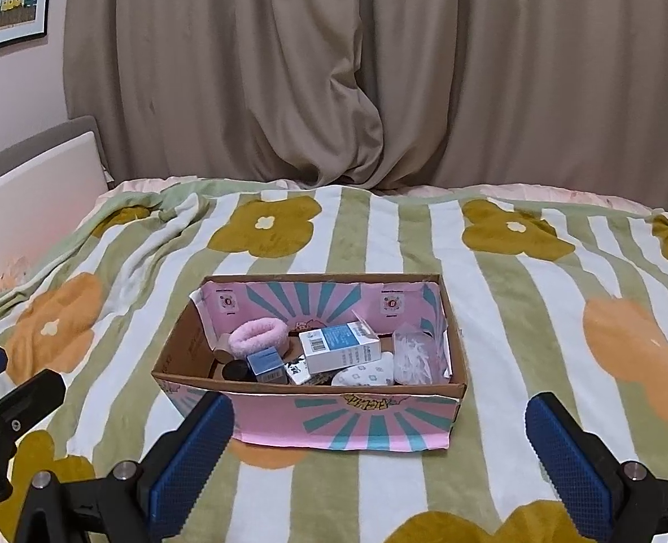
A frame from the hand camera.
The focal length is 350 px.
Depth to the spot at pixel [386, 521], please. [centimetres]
~25.9cm
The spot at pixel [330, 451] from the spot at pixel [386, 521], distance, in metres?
~0.100m
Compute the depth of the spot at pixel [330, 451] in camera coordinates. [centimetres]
~33.6cm
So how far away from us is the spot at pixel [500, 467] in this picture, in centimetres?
~29.0cm
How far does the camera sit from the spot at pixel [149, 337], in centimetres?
~50.2cm
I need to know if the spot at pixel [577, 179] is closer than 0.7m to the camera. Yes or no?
no
